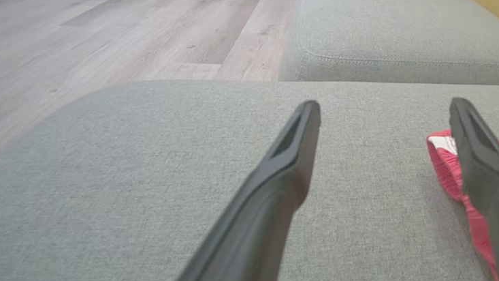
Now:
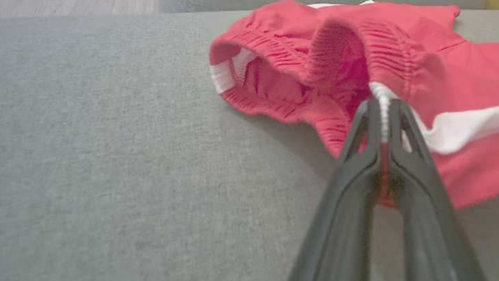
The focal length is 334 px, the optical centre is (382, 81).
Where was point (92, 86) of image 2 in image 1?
[239, 122]
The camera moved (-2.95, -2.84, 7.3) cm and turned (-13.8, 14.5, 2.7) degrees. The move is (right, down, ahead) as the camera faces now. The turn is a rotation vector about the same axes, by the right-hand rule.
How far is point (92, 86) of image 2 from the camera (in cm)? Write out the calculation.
Match in image 1: (239, 122)
Lens distortion: too large to triangulate
Depth ~ 21.4 cm
